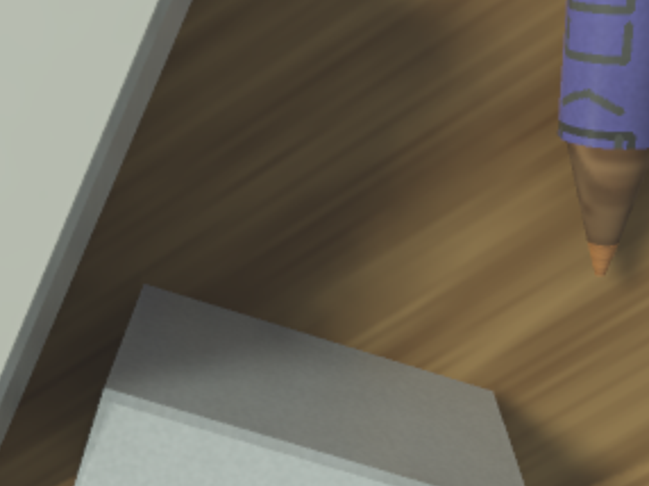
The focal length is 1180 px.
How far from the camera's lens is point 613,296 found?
0.164m

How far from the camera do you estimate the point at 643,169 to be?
14.8 centimetres

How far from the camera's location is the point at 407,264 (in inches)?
6.40

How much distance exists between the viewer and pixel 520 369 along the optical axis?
0.168m

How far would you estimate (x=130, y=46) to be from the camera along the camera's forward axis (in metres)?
0.107

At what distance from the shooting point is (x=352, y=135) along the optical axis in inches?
6.17
